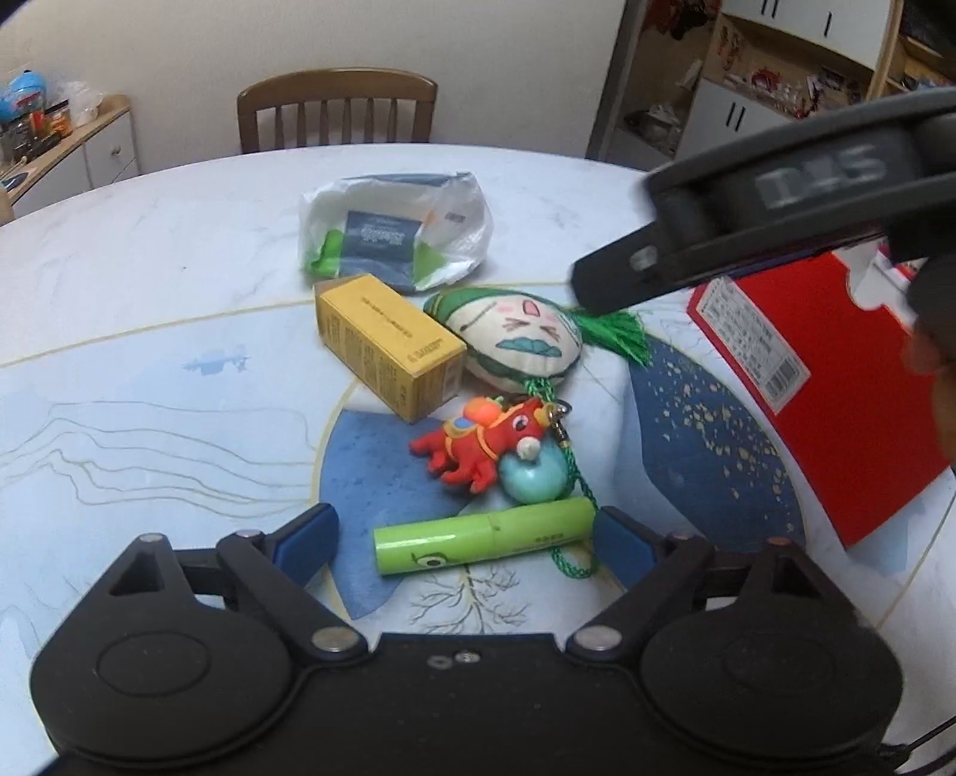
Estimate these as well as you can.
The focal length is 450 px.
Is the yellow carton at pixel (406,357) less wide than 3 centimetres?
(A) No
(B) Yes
(A)
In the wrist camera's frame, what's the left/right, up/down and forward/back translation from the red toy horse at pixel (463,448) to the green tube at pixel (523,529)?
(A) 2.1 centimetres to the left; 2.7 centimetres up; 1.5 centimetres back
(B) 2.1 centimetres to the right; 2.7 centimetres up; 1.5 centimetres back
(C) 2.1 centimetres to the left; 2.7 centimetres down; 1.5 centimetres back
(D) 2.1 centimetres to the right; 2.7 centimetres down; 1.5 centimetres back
(D)
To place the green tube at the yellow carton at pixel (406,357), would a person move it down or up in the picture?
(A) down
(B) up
(B)
